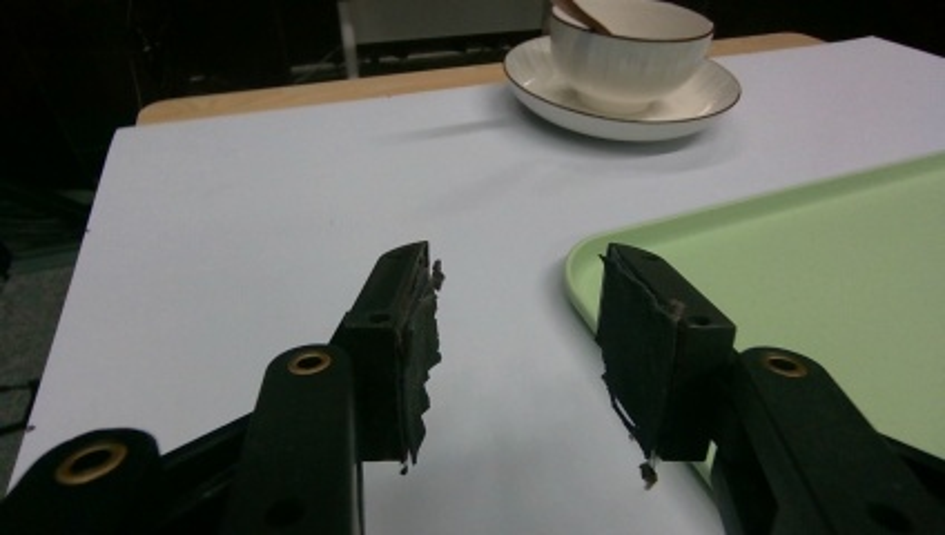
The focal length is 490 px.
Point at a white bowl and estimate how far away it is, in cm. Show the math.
Location: (625, 67)
Endpoints: (553, 56), (703, 56)
Span in the image = 703 - 553 = 150 px
Actual span ≈ 10.2 cm
Distance from the camera = focal length · actual span / span in the image = 490 · 10.2 / 150 = 33.3 cm
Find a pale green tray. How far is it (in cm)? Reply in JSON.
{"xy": [814, 259], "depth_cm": 26.0}
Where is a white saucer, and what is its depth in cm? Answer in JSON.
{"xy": [654, 123], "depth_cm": 31.6}
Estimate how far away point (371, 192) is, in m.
0.298
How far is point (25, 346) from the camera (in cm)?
96.0
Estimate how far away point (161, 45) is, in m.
1.566
